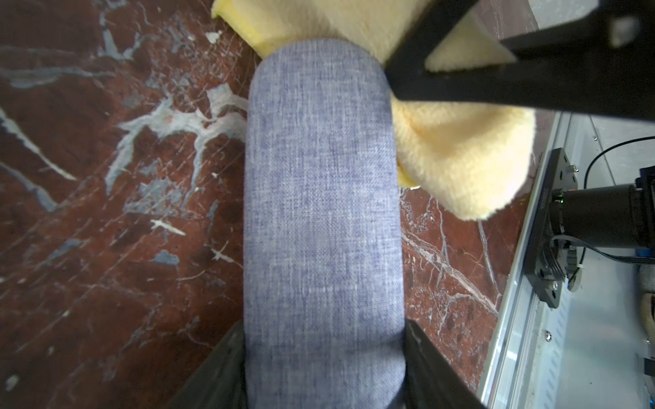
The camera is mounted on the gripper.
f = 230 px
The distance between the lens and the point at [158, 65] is 0.098 m.
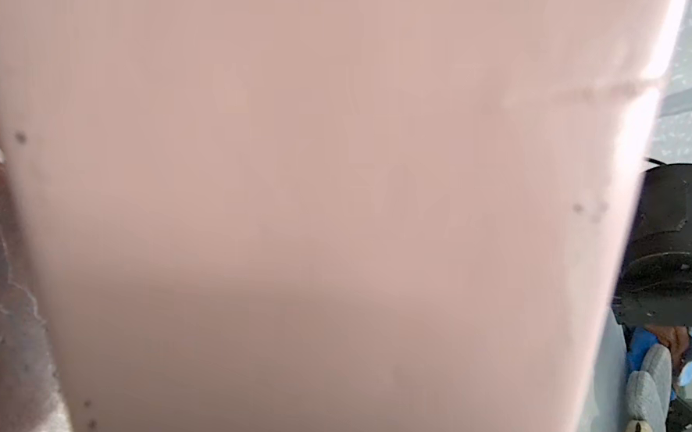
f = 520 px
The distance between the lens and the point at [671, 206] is 0.332 m.
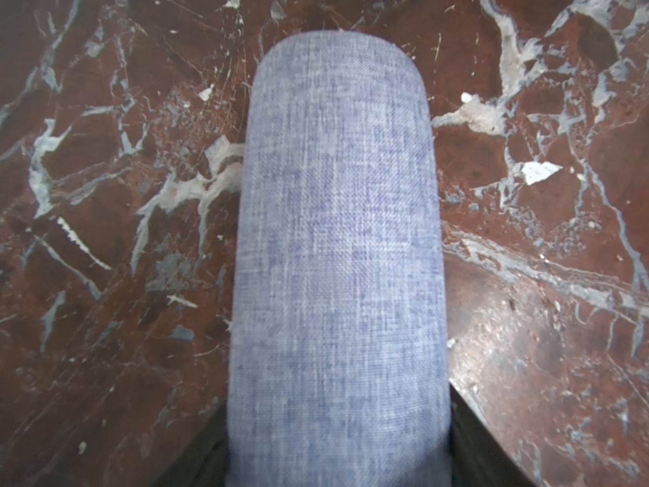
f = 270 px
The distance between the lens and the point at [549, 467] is 0.092 m.
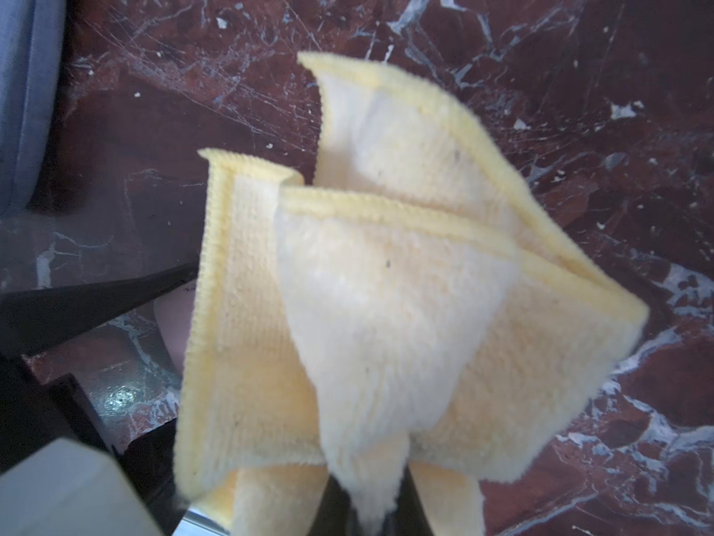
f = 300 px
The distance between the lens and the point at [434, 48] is 0.158 m.
